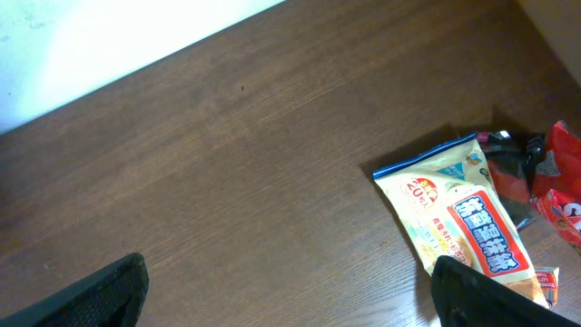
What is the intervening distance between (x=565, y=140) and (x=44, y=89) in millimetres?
607

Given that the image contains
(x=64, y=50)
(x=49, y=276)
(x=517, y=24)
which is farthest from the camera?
(x=517, y=24)

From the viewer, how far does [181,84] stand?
39.7 cm

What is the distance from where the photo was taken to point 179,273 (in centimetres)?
35.3

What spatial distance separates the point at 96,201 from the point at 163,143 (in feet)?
0.356

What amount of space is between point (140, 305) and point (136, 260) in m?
0.016

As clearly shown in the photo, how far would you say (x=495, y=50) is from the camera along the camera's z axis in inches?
16.30

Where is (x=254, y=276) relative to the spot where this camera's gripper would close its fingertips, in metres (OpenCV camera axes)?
(-0.040, 0.103, 0.259)

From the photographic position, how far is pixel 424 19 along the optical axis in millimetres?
422

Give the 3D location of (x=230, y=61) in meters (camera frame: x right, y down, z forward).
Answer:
(-0.080, -0.139, 0.405)

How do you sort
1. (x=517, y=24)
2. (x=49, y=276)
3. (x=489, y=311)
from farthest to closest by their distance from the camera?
(x=517, y=24)
(x=49, y=276)
(x=489, y=311)

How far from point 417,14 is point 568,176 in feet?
0.913

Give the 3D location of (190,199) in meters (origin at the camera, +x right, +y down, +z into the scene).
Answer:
(-0.123, 0.046, 0.370)

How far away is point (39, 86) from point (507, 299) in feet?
1.502

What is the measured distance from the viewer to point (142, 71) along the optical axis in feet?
1.313

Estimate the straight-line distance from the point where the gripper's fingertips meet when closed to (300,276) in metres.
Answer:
0.280

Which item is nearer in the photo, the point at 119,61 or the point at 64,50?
the point at 64,50

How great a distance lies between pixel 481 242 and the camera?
31.9cm

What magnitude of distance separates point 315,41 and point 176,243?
326 millimetres

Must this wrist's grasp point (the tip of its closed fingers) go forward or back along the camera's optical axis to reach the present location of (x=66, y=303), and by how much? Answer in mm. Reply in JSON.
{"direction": "back", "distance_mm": 32}

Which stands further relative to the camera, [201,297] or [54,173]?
[54,173]

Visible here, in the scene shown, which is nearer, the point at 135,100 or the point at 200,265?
the point at 200,265

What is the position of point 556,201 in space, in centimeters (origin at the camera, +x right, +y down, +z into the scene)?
(28.5, 4.1, 30.9)

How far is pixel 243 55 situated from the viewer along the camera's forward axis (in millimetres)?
407

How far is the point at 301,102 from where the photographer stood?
396mm

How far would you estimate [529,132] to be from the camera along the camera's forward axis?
1.275 ft

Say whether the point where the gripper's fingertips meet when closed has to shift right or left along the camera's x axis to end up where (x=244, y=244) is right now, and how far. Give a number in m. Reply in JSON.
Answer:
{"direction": "left", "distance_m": 0.053}
